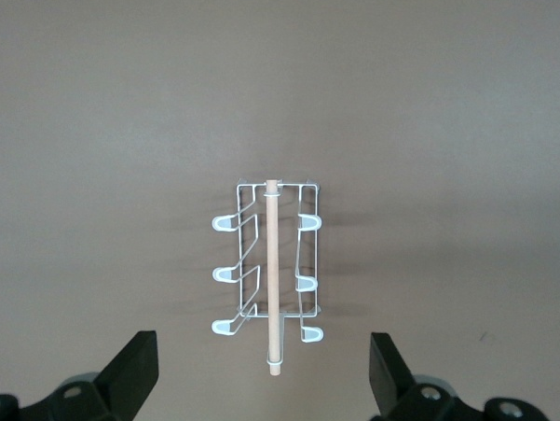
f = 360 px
**The holder at pixel x=270, y=278 is how far from the camera? Give it in centimetres.**
~44.3 centimeters

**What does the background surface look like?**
A plain, smooth greyish-beige surface

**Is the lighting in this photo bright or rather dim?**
The lighting is rather dim and soft.

**When you look at this picture and think about how far things are from the camera, which would you say is nearer, pixel x=491, y=170 or pixel x=116, y=399?**
pixel x=116, y=399

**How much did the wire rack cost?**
I can't tell the rack's price from the photo.

